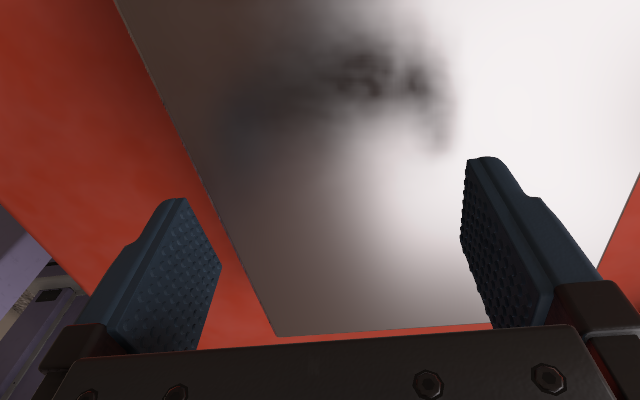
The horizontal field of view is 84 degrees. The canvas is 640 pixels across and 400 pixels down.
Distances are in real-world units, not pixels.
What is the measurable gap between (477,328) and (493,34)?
0.286 m

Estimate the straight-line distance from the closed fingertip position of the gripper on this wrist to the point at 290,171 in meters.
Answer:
0.035

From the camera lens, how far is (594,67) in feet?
0.404

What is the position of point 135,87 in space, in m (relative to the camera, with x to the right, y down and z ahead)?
(-0.100, -0.061, 0.193)

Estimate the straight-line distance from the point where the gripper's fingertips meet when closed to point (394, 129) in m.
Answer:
0.045

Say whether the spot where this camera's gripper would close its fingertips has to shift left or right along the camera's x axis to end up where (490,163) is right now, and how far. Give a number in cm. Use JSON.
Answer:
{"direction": "right", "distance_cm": 4.8}

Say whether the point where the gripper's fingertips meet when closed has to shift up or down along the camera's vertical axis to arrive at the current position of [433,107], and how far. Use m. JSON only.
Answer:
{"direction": "up", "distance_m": 0.042}

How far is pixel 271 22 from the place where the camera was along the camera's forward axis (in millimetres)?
118

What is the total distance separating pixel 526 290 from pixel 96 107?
0.222 m

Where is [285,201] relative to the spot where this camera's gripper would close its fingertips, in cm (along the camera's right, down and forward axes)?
(-1.9, -0.7, 3.5)

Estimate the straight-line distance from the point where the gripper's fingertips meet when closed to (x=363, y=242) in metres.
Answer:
0.055

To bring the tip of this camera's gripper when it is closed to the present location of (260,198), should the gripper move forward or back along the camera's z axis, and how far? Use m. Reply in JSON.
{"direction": "forward", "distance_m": 0.034}

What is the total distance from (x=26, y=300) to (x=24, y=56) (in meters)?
1.884

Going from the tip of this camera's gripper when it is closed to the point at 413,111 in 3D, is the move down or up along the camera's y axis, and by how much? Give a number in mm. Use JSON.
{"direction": "up", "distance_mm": 41}

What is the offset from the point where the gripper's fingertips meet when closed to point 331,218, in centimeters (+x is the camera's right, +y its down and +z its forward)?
(0.3, 0.2, 4.0)

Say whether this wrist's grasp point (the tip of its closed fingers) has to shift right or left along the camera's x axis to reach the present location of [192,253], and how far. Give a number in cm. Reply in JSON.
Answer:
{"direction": "left", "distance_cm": 4.8}

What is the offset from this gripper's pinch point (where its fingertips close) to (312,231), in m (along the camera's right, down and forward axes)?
(-0.007, 0.008, 0.046)

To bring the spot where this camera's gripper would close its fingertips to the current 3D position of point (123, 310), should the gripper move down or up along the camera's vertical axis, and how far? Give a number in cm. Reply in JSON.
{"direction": "down", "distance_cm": 2.1}

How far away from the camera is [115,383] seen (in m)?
0.067

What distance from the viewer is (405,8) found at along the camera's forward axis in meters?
0.114
